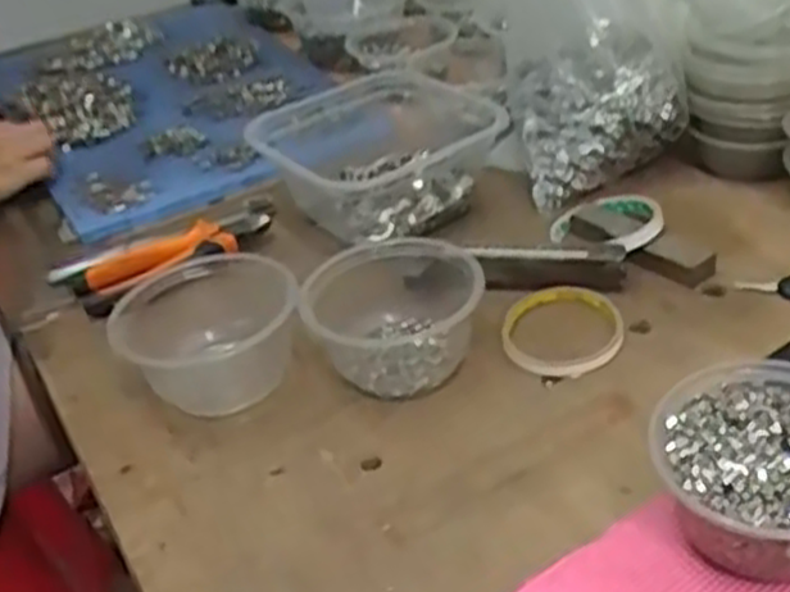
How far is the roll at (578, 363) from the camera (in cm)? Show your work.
Endpoints: (500, 332), (624, 332)
Physical span ≈ 8.5 cm
Span in the image = 624 − 500 = 124 px
Focal length ≈ 950 px
Depth = focal length × physical span ÷ span in the image = 950 × 8.5 ÷ 124 = 65.1 cm
